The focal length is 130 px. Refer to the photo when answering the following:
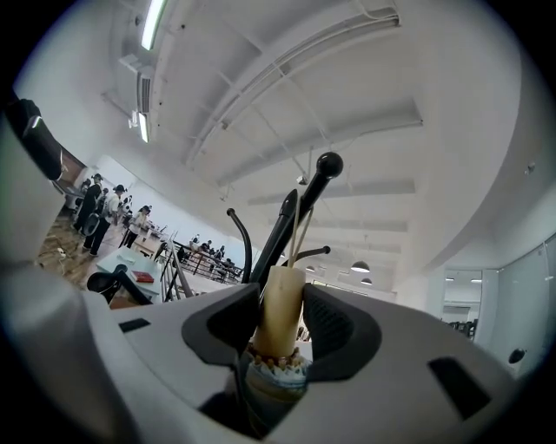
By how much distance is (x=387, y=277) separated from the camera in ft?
15.52

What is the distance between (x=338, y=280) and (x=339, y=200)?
441.8cm

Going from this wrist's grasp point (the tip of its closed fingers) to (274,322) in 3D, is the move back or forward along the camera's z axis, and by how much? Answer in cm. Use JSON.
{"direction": "back", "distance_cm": 2.2}

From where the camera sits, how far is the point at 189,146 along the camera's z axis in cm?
286.7

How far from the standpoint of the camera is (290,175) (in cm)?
313.0

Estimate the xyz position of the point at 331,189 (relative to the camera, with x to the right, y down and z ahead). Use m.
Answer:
(1.211, -0.756, 3.025)

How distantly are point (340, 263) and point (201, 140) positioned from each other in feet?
22.54

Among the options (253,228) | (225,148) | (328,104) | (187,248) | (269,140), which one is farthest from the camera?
(253,228)

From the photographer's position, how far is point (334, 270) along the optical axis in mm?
5823

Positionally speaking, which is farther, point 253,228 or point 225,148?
point 253,228

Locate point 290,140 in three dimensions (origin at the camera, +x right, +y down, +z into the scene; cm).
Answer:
(16.9, -147.5, 220.4)

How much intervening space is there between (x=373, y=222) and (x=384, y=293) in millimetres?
4209

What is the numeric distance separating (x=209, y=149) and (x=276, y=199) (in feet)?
8.23

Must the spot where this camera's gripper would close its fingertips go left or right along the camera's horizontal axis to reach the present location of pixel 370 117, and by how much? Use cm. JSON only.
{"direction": "right", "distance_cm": 122.1}

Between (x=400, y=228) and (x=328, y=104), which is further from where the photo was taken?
(x=400, y=228)

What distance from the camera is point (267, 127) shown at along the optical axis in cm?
209.0

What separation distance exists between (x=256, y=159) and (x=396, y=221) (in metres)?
3.99

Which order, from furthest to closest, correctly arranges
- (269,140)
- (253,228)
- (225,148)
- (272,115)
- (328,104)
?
(253,228) > (225,148) > (269,140) > (272,115) > (328,104)

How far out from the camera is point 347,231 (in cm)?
411.0

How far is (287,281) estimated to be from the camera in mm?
96

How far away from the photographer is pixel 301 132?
6.435 feet

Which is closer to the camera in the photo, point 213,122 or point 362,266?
point 213,122

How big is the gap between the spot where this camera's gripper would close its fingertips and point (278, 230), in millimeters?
122

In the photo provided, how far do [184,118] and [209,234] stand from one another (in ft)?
15.09

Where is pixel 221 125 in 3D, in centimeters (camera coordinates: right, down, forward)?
(-113.2, -181.9, 205.2)

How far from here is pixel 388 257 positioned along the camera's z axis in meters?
4.52

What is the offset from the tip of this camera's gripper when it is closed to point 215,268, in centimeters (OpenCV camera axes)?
(-295.8, 211.6, 528.3)
